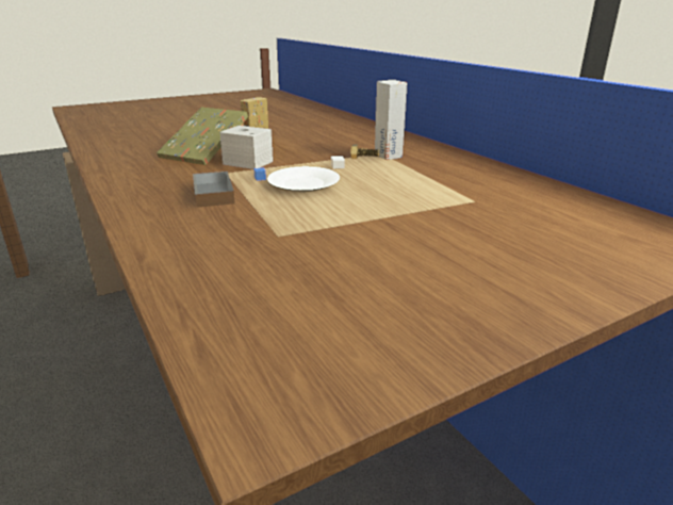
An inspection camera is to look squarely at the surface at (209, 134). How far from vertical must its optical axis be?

23 degrees

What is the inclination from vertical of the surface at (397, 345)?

90 degrees

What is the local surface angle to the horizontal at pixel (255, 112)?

90 degrees

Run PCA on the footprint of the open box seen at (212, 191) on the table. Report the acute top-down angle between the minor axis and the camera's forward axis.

74 degrees

